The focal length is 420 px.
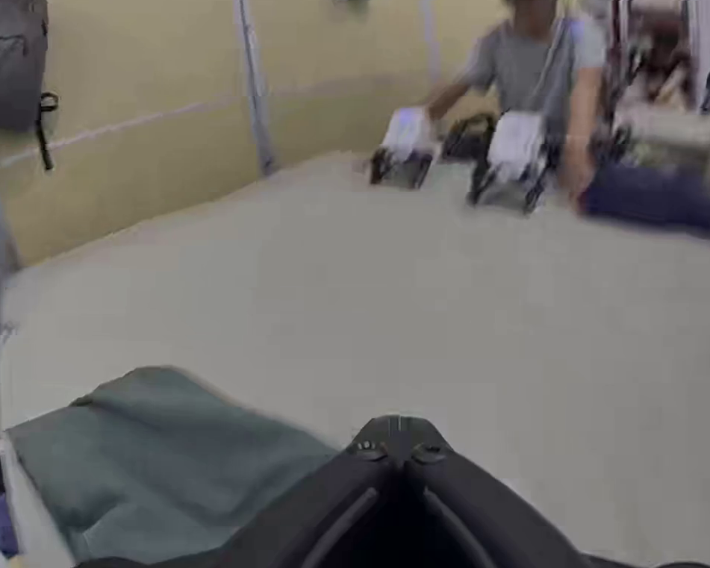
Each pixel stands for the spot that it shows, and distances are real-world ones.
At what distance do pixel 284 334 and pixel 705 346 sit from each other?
575 millimetres

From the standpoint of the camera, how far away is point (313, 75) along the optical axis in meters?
1.603

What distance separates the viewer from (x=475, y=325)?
1.819 ft

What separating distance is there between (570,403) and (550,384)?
37 mm

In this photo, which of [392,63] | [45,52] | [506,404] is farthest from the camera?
[392,63]

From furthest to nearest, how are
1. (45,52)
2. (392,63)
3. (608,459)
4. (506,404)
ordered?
1. (392,63)
2. (45,52)
3. (506,404)
4. (608,459)

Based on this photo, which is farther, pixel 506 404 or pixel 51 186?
pixel 51 186

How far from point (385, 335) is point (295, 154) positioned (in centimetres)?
129.0

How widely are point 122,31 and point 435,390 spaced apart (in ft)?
4.663

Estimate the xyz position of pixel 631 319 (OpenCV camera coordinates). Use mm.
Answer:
(380, 58, 506)

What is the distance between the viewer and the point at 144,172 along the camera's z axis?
1.320 m

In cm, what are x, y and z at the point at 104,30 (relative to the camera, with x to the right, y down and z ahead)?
(-83.6, -78.1, 106.3)

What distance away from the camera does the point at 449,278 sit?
0.682 metres

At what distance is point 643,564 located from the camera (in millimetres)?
228

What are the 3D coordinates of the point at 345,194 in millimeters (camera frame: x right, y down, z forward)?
(-30, -256, 1202)

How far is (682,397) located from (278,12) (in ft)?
5.636

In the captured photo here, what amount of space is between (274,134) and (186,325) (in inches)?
45.04

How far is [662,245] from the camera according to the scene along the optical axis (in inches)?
26.92

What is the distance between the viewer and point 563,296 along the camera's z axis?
1.919 feet

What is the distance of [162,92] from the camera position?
4.156 feet

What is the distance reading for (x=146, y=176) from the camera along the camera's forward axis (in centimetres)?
133.0

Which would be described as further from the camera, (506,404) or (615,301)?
(615,301)

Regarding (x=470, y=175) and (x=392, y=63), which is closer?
(x=470, y=175)
